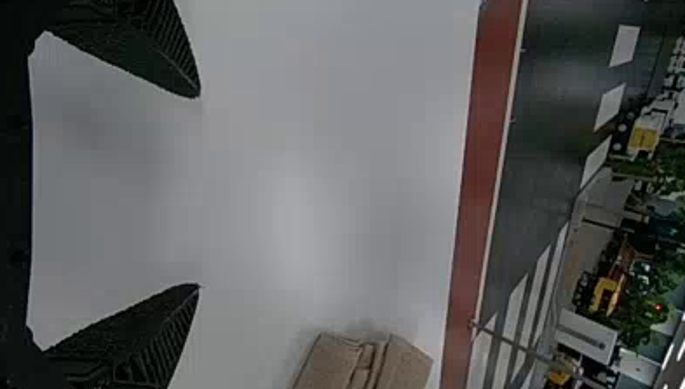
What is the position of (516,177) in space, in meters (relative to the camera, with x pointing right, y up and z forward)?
(1.537, 0.153, 3.289)

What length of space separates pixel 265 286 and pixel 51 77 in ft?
0.640

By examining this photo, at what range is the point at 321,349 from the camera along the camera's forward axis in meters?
0.368

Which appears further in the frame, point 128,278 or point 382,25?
point 382,25

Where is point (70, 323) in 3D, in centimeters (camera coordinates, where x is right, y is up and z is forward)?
(-14.5, -6.9, 20.2)

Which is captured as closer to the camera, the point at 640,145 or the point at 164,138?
the point at 164,138

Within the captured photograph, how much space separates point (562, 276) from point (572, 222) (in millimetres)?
996

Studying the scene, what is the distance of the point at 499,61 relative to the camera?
248.4 centimetres

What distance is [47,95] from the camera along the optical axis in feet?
0.558

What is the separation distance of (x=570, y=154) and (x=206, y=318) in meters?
5.347

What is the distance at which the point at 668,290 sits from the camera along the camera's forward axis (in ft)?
29.370

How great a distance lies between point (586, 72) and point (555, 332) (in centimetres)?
453.2

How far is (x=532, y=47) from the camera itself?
285.1 cm

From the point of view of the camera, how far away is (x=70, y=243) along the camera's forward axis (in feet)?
0.630

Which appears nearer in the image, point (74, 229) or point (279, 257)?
point (74, 229)

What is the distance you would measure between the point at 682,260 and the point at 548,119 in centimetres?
916.6

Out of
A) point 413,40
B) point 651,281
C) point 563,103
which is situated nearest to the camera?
point 413,40

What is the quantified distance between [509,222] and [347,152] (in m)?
3.498

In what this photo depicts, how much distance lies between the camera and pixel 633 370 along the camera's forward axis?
9.346 meters

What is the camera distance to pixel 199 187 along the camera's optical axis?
0.237m

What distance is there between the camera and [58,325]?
198 mm

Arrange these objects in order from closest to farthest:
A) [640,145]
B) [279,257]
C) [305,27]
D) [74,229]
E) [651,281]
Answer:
[74,229] < [305,27] < [279,257] < [640,145] < [651,281]

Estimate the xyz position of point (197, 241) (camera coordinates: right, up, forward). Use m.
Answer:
(-0.094, -0.031, 0.246)
